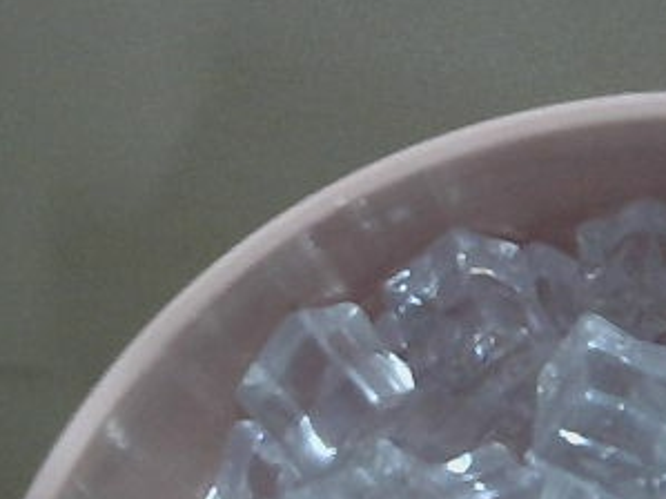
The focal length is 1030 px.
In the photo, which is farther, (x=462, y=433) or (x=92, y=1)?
(x=92, y=1)

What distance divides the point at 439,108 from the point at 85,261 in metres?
0.09

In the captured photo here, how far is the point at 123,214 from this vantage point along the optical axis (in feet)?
0.77

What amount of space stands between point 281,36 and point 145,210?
50 mm

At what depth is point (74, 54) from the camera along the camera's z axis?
234 millimetres

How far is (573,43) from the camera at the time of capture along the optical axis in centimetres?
23.2

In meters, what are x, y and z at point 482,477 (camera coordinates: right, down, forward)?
(0.026, 0.040, 0.182)

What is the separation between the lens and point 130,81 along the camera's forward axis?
0.23 meters

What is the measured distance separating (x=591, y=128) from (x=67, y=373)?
144mm

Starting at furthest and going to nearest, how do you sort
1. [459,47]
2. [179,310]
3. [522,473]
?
[459,47]
[522,473]
[179,310]

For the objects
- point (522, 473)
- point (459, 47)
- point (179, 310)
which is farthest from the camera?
point (459, 47)

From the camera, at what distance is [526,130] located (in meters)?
0.14

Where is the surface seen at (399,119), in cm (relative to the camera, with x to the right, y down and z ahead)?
(1.5, -3.0, 23.3)

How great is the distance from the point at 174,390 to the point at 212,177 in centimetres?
8.6

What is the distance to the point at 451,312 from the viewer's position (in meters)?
0.18

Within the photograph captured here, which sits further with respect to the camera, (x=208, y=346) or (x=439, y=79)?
(x=439, y=79)

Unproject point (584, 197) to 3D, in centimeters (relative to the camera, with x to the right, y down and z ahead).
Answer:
(4.3, -0.9, 17.4)

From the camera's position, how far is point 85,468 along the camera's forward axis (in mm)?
142

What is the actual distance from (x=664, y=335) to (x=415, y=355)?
44 mm

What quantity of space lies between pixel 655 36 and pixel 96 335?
5.65 inches

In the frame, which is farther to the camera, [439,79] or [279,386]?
[439,79]

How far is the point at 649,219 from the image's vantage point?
0.18 metres

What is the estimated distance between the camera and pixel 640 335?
0.18 meters
